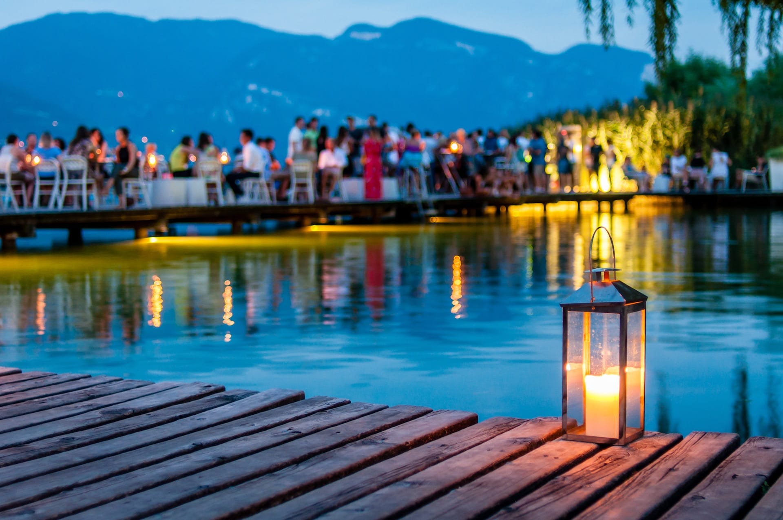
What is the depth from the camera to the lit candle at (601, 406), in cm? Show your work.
Opposite edges: (603, 374), (602, 437)
Real span across the line of sight: about 17.0 cm
Span in pixels = sqrt((603 - 602)^2 + (437 - 374)^2) = 63 px
Focal length: about 1070 px
Distance = focal length * real span / span in pixels = 1070 * 17.0 / 63 = 288.7 cm
